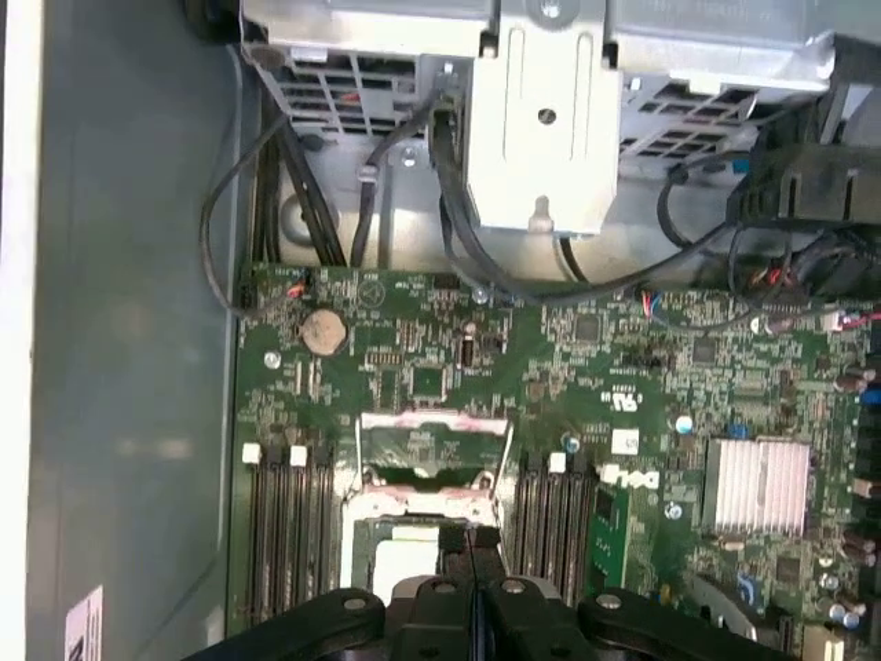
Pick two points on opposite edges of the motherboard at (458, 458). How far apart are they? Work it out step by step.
True size: about 30.7 cm
Edges: (234, 448), (870, 477)
Size in the image = sqrt((870 - 234)^2 + (477 - 448)^2) = 637 px
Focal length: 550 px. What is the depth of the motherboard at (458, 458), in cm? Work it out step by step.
Distance = focal length * true size / size in the image = 550 * 30.7 / 637 = 26.5 cm
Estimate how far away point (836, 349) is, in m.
0.26
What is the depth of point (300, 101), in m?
0.22
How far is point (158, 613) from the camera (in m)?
0.19
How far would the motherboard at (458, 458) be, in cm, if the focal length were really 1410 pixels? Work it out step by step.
Distance = focal length * true size / size in the image = 1410 * 30.7 / 637 = 68.0 cm
